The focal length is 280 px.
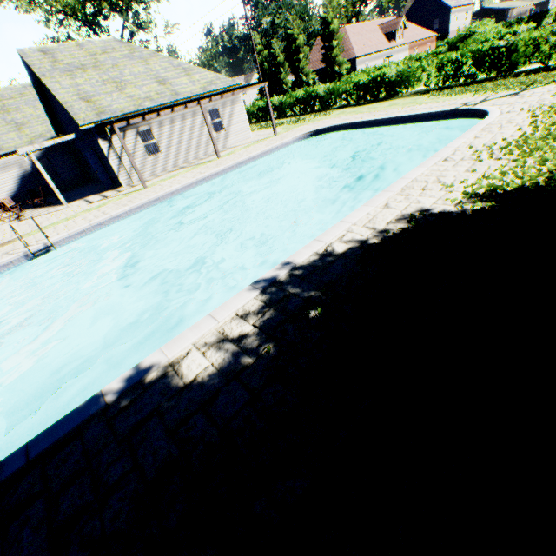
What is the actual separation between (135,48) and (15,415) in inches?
874

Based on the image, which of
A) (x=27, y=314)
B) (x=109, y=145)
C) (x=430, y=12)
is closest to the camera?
(x=27, y=314)

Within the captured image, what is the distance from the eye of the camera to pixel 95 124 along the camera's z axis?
14.7 metres

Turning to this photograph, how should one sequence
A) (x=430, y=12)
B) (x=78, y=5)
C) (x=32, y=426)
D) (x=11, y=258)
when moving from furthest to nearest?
(x=430, y=12)
(x=78, y=5)
(x=11, y=258)
(x=32, y=426)

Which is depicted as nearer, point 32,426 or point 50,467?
point 50,467

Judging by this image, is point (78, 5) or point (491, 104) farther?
point (78, 5)

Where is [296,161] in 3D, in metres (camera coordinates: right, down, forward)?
(1.16, -7.26, 17.28)

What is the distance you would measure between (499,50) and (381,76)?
6.90m

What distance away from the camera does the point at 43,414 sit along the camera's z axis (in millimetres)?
6262

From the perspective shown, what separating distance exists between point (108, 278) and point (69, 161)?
59.3ft

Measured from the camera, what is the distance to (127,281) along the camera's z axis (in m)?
11.2

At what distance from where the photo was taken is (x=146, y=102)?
1638 centimetres

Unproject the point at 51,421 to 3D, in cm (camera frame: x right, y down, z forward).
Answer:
(-493, 313, 605)

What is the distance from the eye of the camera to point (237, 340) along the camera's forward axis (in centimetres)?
376

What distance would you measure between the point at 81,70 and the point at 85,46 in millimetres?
2566

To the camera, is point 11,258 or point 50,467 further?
point 11,258

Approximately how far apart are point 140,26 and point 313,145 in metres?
31.0

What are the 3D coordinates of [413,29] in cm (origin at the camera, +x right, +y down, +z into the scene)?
(2410, -4425, 4959)

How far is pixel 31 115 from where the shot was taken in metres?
21.8

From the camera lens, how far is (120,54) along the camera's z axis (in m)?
17.8

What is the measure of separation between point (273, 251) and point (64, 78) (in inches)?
644

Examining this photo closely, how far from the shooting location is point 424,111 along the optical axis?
530 inches

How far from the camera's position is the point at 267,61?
48.7 metres
